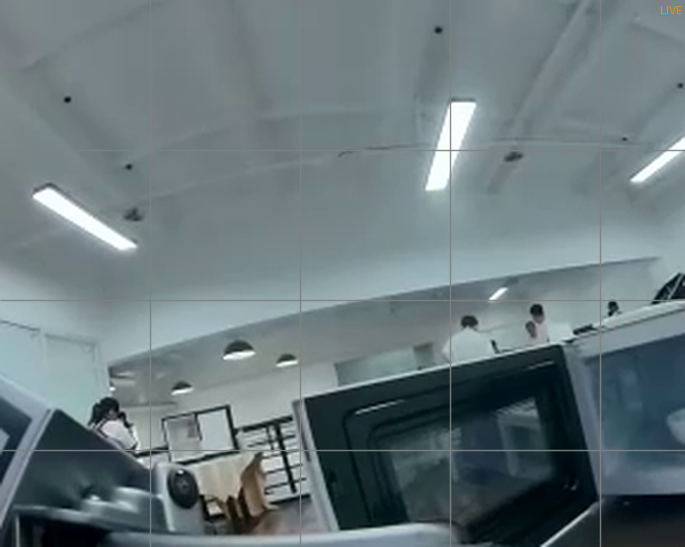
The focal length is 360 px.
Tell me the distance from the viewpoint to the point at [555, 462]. 35 cm
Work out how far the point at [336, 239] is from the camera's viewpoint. 430 cm
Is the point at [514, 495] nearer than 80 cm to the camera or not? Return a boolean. True
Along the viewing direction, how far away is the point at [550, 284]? 445 cm
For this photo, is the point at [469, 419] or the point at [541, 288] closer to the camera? The point at [469, 419]
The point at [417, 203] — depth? 433 cm
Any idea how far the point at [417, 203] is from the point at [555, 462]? 417 cm
